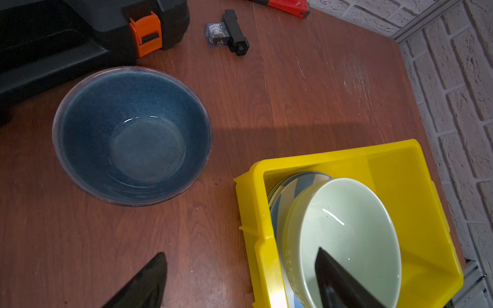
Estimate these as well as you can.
Project the fingertip-to-blue bowl at (133,136) vector onto the approach axis: how long is it?

Roughly 16.0 centimetres ahead of the tips.

Could you tell me the side and height adjustment to line the gripper up with the blue bowl at (133,136)?

Roughly 14.2 centimetres left and 1.1 centimetres up.

